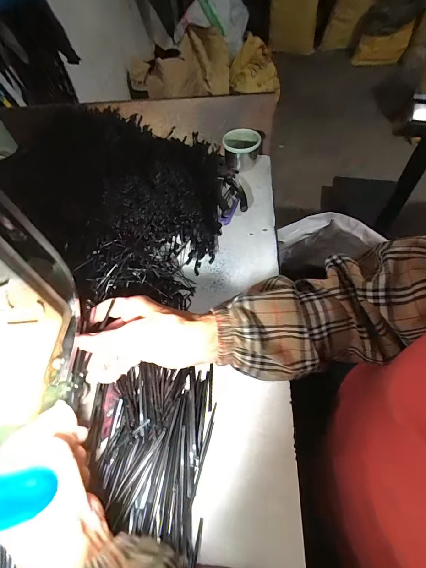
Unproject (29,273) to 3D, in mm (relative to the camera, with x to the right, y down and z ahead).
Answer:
(-124, -7, 198)

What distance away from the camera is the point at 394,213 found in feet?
3.48

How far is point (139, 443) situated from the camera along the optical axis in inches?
12.10

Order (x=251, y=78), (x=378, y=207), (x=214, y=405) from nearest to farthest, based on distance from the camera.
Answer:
1. (x=214, y=405)
2. (x=378, y=207)
3. (x=251, y=78)

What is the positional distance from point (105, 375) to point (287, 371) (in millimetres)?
187

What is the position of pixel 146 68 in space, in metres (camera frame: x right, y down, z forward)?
(-0.316, -1.030, 1.392)

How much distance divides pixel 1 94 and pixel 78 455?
741mm

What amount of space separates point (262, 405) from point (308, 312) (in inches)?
4.64

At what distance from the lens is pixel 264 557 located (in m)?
0.26

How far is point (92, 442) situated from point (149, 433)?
0.07 metres

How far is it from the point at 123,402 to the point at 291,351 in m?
0.20

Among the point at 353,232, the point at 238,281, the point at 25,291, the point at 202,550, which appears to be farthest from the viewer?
the point at 353,232

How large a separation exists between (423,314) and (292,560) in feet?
0.80

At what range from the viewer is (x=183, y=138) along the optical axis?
58.9 cm

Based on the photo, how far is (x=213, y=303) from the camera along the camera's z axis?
41.1 cm

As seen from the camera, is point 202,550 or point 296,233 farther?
point 296,233

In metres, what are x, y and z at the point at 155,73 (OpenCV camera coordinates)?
(-0.278, -1.019, 1.413)

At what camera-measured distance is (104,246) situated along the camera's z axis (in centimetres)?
41.8

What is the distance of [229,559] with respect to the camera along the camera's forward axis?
10.20 inches

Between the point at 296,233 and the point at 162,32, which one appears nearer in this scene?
the point at 296,233

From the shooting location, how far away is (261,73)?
7.224 feet

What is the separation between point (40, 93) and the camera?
0.72m
